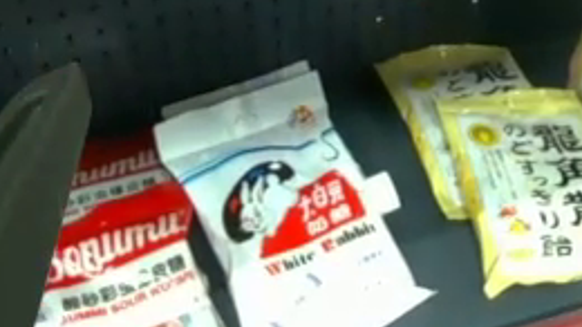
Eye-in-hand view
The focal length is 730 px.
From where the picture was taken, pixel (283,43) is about 65.3 centimetres away.
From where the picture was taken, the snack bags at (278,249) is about 53.1 centimetres away.
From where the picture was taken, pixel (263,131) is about 58.7 centimetres away.
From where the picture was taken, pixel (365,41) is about 67.6 centimetres away.
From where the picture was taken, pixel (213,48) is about 63.5 centimetres away.
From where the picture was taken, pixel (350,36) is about 66.9 centimetres away.
